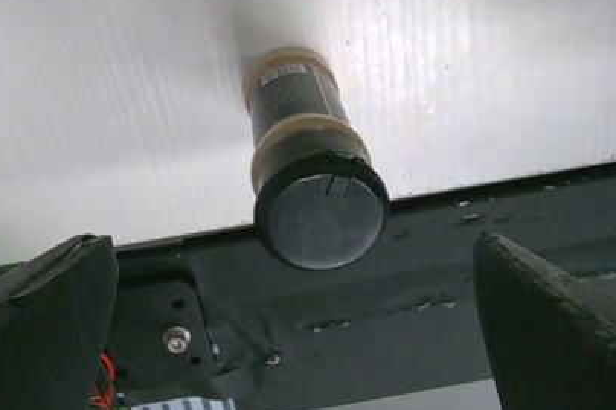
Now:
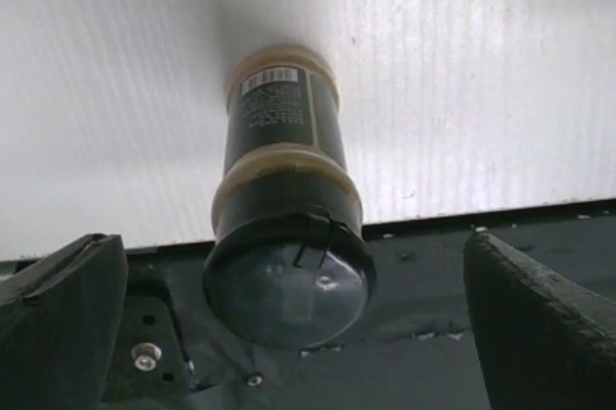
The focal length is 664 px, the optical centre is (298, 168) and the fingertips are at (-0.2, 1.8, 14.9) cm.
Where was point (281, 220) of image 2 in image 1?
[312, 160]
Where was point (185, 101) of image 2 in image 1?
[209, 100]
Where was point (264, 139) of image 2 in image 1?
[288, 112]
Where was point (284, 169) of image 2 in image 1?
[308, 128]
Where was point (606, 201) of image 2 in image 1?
[567, 172]
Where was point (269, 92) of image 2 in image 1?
[285, 81]
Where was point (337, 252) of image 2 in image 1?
[360, 178]
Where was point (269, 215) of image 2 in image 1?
[302, 156]
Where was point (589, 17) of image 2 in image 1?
[537, 11]
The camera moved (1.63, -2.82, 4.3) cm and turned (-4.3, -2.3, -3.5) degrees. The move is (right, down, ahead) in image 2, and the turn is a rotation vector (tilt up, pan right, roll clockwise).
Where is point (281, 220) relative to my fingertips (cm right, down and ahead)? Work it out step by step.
In image 1: (312, 160)
Lens distortion: small
Without the rotation = (312, 160) rotated by (4.3, 2.3, 3.5) degrees = (341, 112)
Parallax in y = 112 - 220 = -108 px
Pixels from centre = 112 - 168 = -56 px
Depth = (focal length * move down - pixels from centre * move ahead) / parallax = (664 * (-2.82) - (-56) * 4.3) / (-108) = (-1872.48 - (-240.8)) / (-108) = -1631.68 / (-108) = 15.1 cm
Right of the camera = (x - centre x) * depth / focal length = (281 - 298) * 15.1 / 664 = -0.4 cm
Down from the camera = (y - centre y) * depth / focal length = (220 - 168) * 15.1 / 664 = 1.2 cm
From the fingertips = (right, down, depth) - fingertips = (-0.4, 1.2, 15.1) - (-0.2, 1.8, 14.9) = (-0.2, -0.6, 0.2) cm
Is that point where the fingertips would close? maybe
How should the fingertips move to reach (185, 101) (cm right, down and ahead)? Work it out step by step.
In image 1: (209, 100)
Lens distortion: small
Without the rotation = (209, 100) rotated by (4.3, 2.3, 3.5) degrees = (241, 45)
Parallax in x = 241 - 185 = 56 px
Pixels from centre = 241 - 298 = -57 px
Depth = (focal length * move right - pixels from centre * move ahead) / parallax = (664 * 1.63 - (-57) * 4.3) / 56 = (1082.32 - (-245.1)) / 56 = 1327.42 / 56 = 23.7 cm
Right of the camera = (x - centre x) * depth / focal length = (185 - 298) * 23.7 / 664 = -4.0 cm
Down from the camera = (y - centre y) * depth / focal length = (101 - 168) * 23.7 / 664 = -2.4 cm
From the fingertips = (right, down, depth) - fingertips = (-4.0, -2.4, 23.7) - (-0.2, 1.8, 14.9) = (-3.8, -4.2, 8.8) cm
Is that point where the fingertips would close? no
